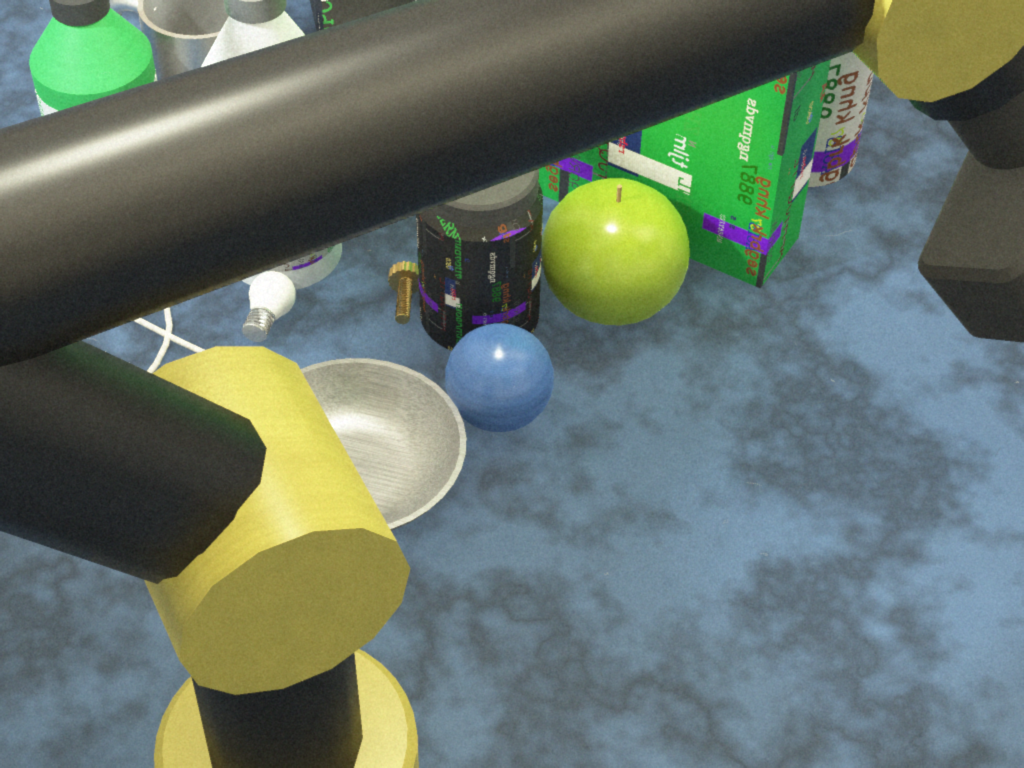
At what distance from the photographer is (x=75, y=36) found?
3.004 ft

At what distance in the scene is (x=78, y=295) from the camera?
49.5 cm

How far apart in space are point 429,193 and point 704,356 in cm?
40.5

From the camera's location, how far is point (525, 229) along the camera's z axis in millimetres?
876

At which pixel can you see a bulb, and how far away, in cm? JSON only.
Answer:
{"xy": [267, 304], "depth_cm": 93.5}

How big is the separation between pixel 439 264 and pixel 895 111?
1.127 ft

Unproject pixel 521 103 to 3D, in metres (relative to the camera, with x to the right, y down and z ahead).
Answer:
(0.003, -0.088, 0.560)

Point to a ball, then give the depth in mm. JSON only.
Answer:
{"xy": [499, 377], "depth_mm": 864}

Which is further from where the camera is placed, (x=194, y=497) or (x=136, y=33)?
(x=136, y=33)

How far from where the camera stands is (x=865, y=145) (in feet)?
3.461

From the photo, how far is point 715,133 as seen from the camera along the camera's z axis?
0.917 metres

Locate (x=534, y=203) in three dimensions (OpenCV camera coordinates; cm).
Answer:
(1.1, -9.0, 88.3)

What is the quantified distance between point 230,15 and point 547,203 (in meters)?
0.236

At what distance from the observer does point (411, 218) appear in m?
1.009

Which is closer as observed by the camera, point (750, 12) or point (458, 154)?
point (458, 154)

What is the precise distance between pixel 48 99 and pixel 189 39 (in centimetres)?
8.3

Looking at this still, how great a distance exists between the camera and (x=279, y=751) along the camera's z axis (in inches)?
27.20

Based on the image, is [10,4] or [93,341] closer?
[93,341]

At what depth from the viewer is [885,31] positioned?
640 millimetres
